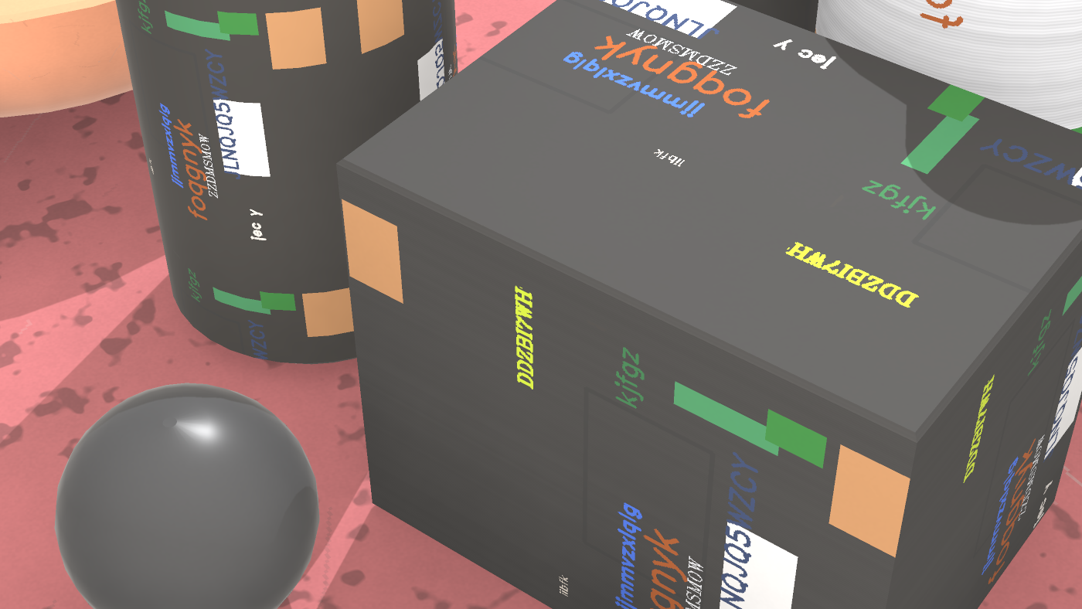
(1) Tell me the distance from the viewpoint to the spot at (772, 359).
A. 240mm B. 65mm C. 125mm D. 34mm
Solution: A
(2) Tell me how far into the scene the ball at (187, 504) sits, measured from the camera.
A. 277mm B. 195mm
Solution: A
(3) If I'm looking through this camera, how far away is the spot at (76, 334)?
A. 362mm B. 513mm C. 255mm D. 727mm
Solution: A
